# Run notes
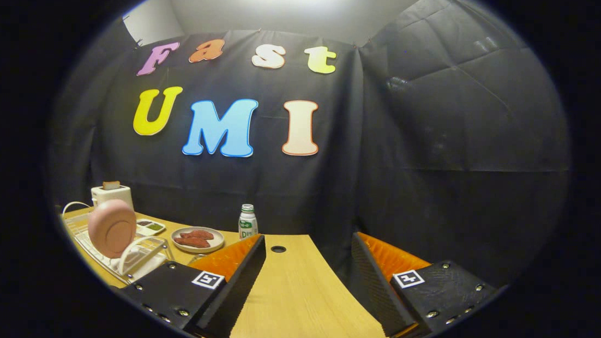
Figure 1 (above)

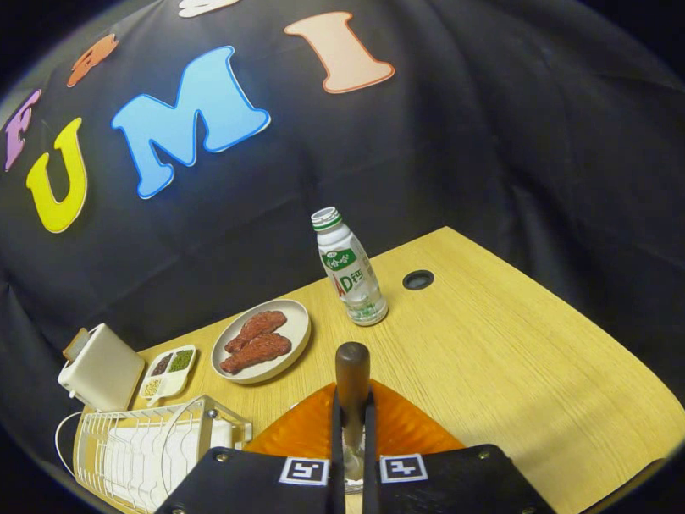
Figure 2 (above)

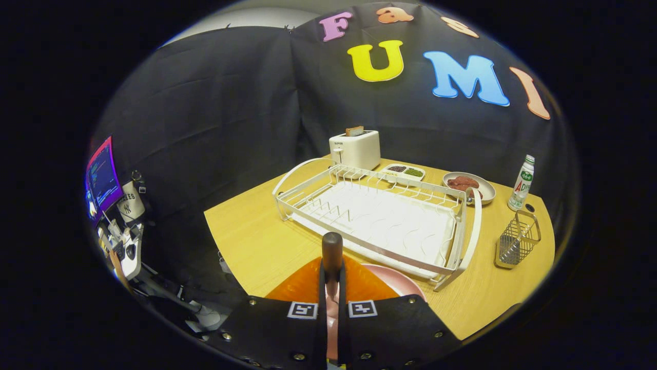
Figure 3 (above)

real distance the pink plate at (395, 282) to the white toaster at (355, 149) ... 46 cm.
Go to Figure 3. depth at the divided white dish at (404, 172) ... 63 cm.
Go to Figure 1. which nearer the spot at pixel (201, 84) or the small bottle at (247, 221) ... The small bottle at (247, 221).
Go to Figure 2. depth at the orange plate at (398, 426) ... 9 cm.
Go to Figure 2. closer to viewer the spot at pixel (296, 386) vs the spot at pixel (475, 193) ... The spot at pixel (296, 386).
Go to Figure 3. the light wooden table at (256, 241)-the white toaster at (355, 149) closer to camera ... The light wooden table.
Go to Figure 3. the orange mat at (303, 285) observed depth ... 9 cm.
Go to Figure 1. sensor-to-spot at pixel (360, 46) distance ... 95 cm.
